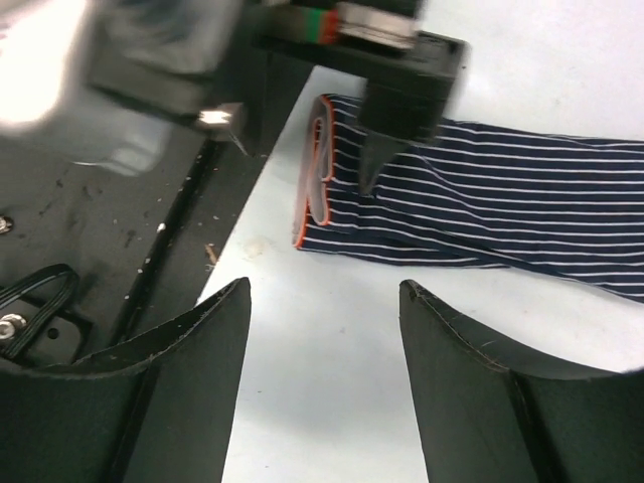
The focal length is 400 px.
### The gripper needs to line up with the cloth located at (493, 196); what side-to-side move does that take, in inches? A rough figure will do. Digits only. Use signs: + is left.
-4

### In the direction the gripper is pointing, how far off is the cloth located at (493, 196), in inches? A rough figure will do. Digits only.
4

